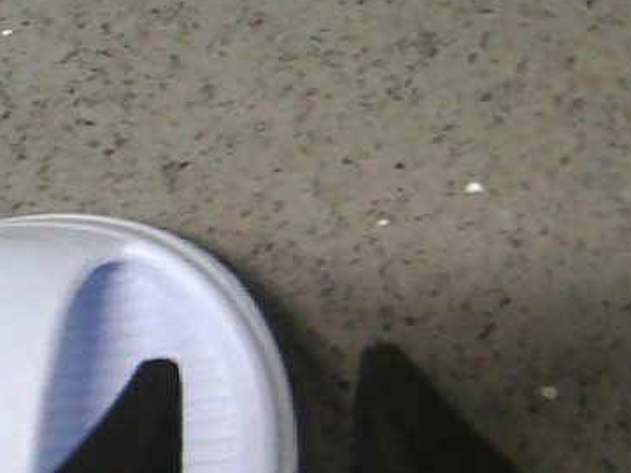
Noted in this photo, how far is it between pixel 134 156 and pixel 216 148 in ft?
0.08

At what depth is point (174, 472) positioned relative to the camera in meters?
0.10

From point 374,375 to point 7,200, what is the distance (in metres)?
0.17

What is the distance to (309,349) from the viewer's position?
210 mm

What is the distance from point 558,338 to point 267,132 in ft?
0.30

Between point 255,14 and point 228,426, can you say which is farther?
point 255,14

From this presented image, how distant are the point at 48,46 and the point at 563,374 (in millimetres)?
172

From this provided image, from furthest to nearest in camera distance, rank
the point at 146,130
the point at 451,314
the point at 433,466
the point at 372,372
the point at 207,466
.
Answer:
the point at 146,130 > the point at 451,314 > the point at 207,466 > the point at 372,372 > the point at 433,466

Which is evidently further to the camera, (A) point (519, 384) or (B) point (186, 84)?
(B) point (186, 84)

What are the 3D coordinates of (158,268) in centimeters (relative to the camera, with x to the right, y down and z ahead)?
(-3.6, 0.7, 19.7)

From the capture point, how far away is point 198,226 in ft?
0.74

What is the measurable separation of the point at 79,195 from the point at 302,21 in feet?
0.26

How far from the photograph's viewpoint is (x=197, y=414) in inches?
7.50

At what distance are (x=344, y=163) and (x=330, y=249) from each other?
0.078ft

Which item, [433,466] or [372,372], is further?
[372,372]

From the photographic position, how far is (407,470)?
0.285 feet

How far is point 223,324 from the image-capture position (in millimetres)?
188

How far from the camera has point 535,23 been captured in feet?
0.75

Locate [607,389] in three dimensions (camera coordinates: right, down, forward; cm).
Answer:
(6.4, 3.3, 19.5)

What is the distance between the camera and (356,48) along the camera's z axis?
23.6 centimetres

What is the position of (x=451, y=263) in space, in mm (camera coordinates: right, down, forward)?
(33, 6, 210)

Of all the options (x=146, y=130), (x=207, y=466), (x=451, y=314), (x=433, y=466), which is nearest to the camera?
(x=433, y=466)

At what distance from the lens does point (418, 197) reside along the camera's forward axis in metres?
0.22
